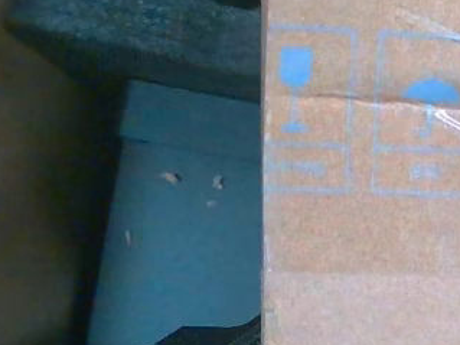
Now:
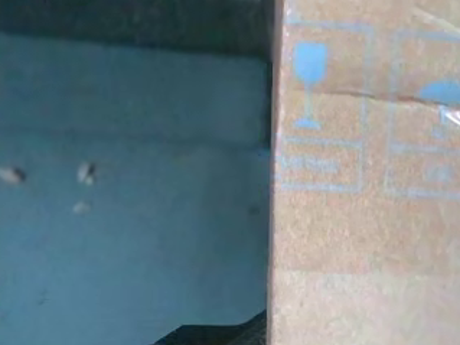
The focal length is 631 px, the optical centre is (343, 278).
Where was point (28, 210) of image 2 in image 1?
[179, 200]
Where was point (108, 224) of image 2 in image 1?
[228, 217]
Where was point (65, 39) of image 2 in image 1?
[220, 96]
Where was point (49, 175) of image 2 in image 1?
[196, 180]
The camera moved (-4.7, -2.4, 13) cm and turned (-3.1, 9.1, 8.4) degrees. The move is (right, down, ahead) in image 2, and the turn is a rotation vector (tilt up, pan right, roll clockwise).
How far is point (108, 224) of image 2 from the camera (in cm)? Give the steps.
In image 1: (228, 217)
Lens distortion: small
With the camera's turn undone = (228, 217) rotated by (3.1, -9.1, -8.4) degrees = (109, 205)
Disparity in y = 205 - 224 = -19 px
Pixels from centre = 205 - 278 = -73 px
Depth = (focal length * move down - pixels from centre * move ahead) / disparity = (631 * (-2.4) - (-73) * 13) / (-19) = (-1514.4 - (-949)) / (-19) = -565.4 / (-19) = 29.8 cm
